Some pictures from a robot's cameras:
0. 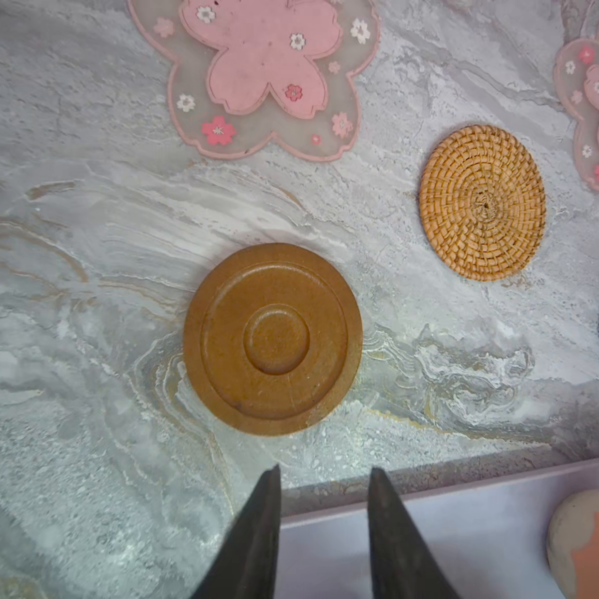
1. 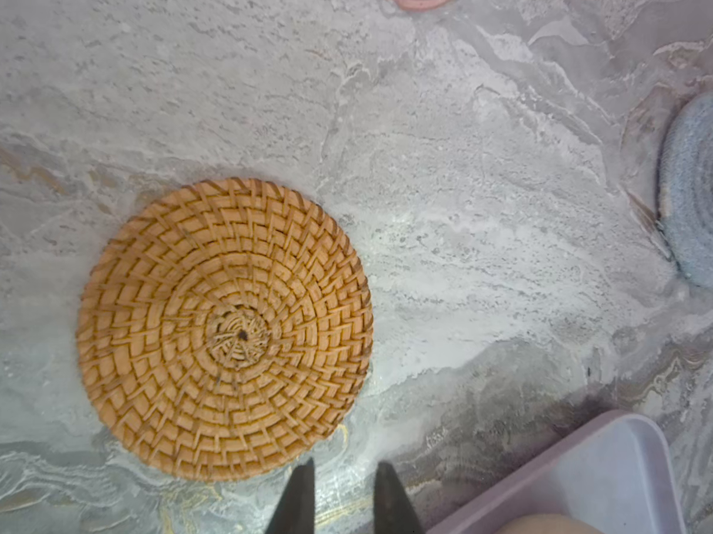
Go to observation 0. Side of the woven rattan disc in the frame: right.
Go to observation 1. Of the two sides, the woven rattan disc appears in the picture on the left.
